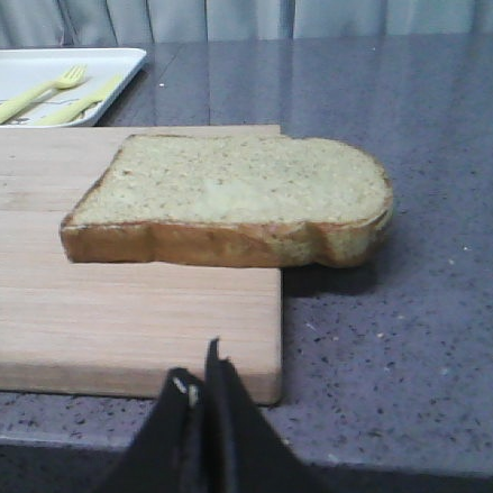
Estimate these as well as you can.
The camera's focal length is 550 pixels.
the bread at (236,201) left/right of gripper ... Right
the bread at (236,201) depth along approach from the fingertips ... 146 millimetres
